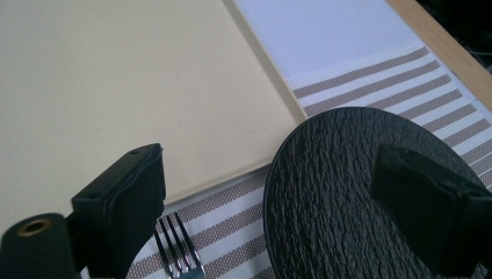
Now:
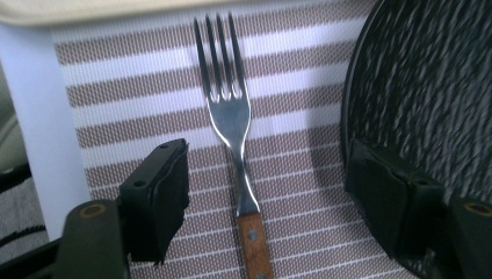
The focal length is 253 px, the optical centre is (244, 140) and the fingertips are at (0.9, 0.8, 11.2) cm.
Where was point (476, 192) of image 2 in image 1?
out of view
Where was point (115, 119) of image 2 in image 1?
out of view
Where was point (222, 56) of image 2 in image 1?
[174, 239]
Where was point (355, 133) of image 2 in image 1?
[285, 270]
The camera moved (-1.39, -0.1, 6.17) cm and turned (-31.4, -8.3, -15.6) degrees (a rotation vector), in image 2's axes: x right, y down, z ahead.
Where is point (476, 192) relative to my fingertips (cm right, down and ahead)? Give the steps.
Match in image 1: out of view, so can't triangulate
Depth ≈ 15.0 cm
Right of the camera = (x − centre x) × depth / focal length = (476 − 244) × 15.0 / 253 = 13.8 cm
Down from the camera = (y − centre y) × depth / focal length = (192 − 140) × 15.0 / 253 = 3.1 cm
Offset = (right, down, depth) − fingertips = (13.8, 3.1, 15.0) − (0.9, 0.8, 11.2) = (12.9, 2.3, 3.8) cm
Would the fingertips close on that exact spot? no
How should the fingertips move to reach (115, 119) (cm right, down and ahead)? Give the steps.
Match in image 1: out of view, so can't triangulate
Depth ≈ 14.0 cm
Right of the camera = (x − centre x) × depth / focal length = (115 − 244) × 14.0 / 253 = -7.1 cm
Down from the camera = (y − centre y) × depth / focal length = (119 − 140) × 14.0 / 253 = -1.2 cm
Offset = (right, down, depth) − fingertips = (-7.1, -1.2, 14.0) − (0.9, 0.8, 11.2) = (-8.0, -2.0, 2.8) cm
Would the fingertips close on that exact spot? no
